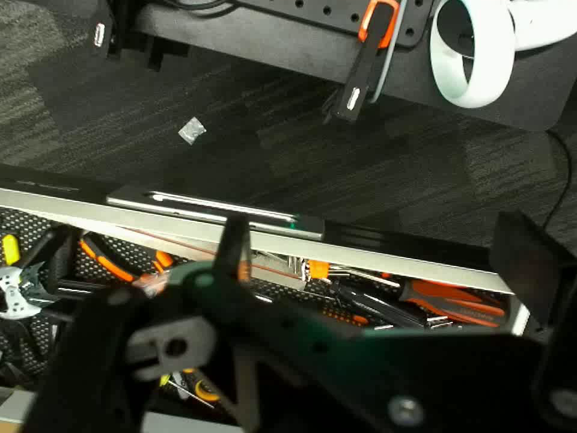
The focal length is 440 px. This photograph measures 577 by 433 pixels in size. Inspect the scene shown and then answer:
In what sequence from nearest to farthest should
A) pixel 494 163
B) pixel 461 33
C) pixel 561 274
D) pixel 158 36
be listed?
pixel 561 274, pixel 461 33, pixel 158 36, pixel 494 163

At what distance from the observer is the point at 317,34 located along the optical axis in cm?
41.2

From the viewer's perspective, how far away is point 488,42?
1.106ft

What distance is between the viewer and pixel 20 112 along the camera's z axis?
127.8 cm

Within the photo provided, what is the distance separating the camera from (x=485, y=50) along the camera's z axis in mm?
340

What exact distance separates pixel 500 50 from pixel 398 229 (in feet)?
3.16

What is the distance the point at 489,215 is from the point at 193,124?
2.885 ft

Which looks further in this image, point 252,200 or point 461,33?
point 252,200

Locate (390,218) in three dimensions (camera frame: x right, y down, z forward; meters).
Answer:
(0.297, 0.004, 1.264)

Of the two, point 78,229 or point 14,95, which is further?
point 14,95

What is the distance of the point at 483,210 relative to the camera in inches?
48.36

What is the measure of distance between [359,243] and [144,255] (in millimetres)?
223

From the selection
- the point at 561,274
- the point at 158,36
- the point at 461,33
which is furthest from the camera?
the point at 158,36

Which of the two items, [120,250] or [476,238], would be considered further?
[476,238]

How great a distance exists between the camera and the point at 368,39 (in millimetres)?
378

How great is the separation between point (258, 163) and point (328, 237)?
2.845 feet

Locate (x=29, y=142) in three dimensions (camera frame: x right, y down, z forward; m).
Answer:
(-0.746, -0.214, 1.305)

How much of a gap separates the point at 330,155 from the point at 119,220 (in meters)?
0.88

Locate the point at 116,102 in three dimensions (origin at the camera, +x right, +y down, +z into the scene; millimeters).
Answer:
(-474, -316, 1240)

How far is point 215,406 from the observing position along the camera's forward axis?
1.656 ft

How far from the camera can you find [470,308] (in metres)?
0.43

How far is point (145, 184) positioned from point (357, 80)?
1.05 metres

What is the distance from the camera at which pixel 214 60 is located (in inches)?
46.29
